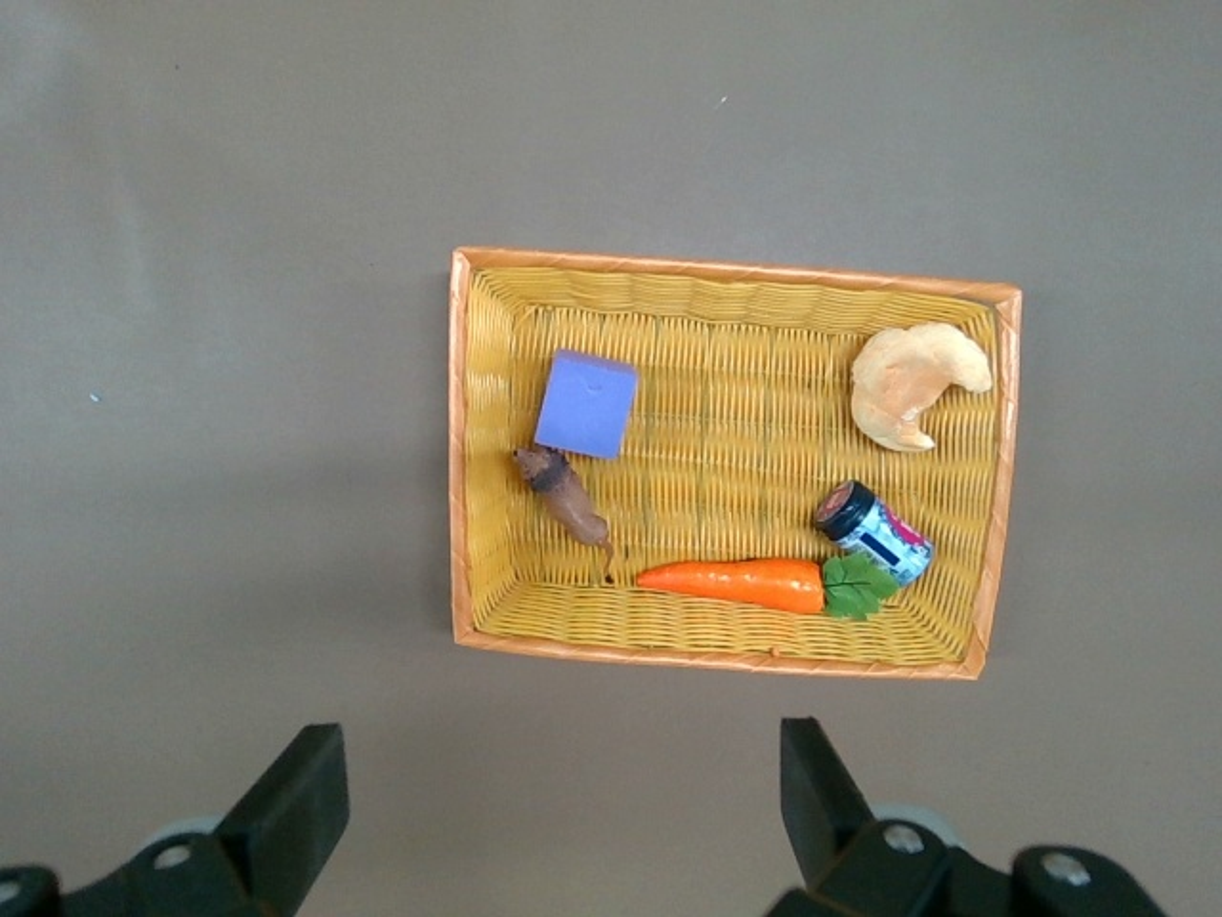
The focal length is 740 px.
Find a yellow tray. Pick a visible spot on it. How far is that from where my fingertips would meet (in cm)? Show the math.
Where the fingertips would meet: at (566, 730), depth: about 16.4 cm
Yellow tray: at (489, 442), depth: about 54.1 cm
Ahead = object depth - fingertip depth = 54.1 - 16.4 = 37.7 cm
Right of the fingertips: about -8.1 cm
Down from the fingertips: about -7.4 cm
Straight-line distance = sqrt(ahead^2 + right^2 + down^2) = sqrt(37.7^2 + (-8.1)^2 + (-7.4)^2) = 39.3 cm
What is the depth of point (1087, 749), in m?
0.609
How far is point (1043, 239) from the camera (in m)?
0.554
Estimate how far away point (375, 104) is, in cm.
54.7
